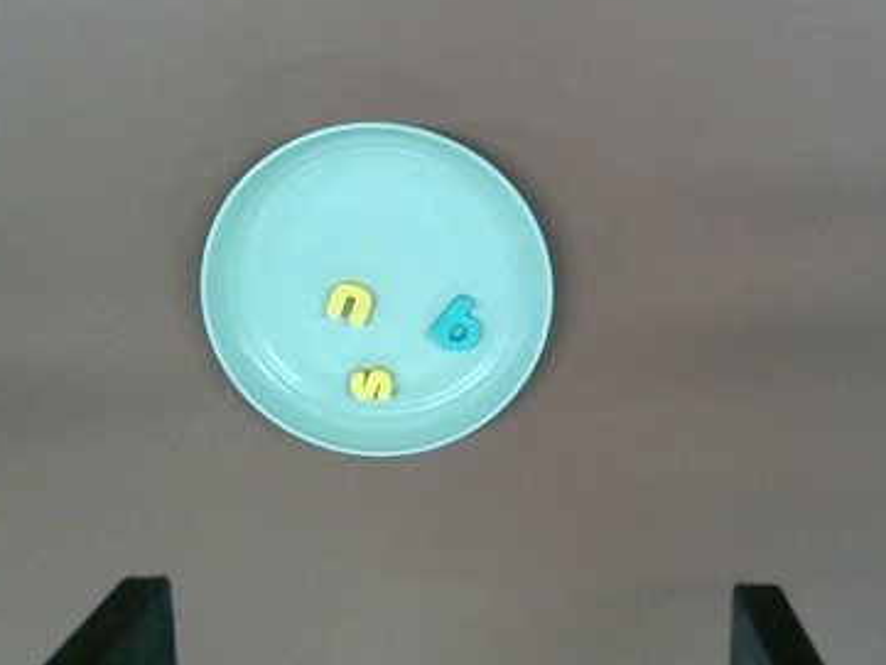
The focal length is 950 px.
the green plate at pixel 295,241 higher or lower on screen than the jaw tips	higher
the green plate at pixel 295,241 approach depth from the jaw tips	392mm
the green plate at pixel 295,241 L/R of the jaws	left
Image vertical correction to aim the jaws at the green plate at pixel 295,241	up
